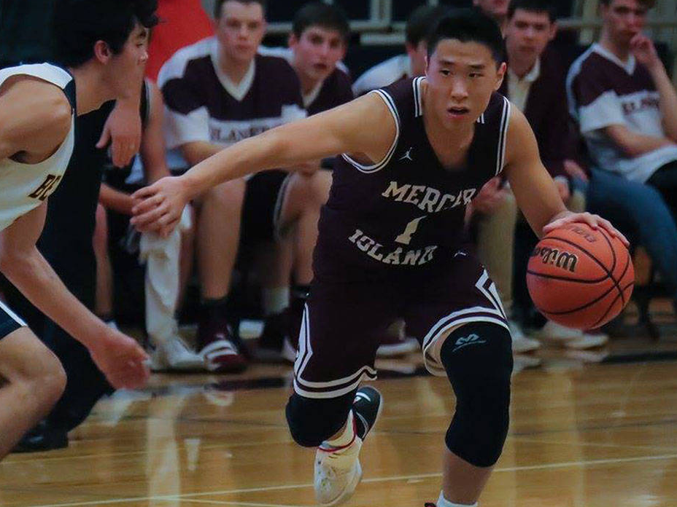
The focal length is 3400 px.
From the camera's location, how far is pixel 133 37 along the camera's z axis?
837cm

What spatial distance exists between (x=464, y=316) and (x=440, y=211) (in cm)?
37

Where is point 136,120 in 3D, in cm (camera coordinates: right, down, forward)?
(-65, -43, 1094)

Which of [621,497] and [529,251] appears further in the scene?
[529,251]

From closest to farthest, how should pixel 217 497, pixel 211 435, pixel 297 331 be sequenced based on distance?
pixel 217 497 → pixel 211 435 → pixel 297 331

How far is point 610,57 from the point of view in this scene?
18.8 m

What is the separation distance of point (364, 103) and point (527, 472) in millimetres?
2706

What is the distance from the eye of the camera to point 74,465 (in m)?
11.5

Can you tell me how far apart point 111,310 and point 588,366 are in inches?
96.9

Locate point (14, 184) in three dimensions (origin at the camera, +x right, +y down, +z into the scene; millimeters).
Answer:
(-750, -160, 7884)

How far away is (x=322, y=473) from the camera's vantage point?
31.9ft

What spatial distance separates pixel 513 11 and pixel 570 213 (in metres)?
8.87

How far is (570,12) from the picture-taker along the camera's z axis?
868 inches

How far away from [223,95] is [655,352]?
2.66 metres

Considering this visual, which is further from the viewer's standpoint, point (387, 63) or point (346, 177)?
point (387, 63)

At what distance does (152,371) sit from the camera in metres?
16.3

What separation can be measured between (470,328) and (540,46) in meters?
9.20

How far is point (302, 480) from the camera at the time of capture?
1093cm

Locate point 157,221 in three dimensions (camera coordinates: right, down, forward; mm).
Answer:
(-385, -69, 7220)

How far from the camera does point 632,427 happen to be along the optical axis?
508 inches

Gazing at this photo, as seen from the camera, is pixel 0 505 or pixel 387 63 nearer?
pixel 0 505

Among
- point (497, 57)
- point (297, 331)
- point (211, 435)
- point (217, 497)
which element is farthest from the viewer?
point (297, 331)

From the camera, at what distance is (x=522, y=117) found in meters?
8.98
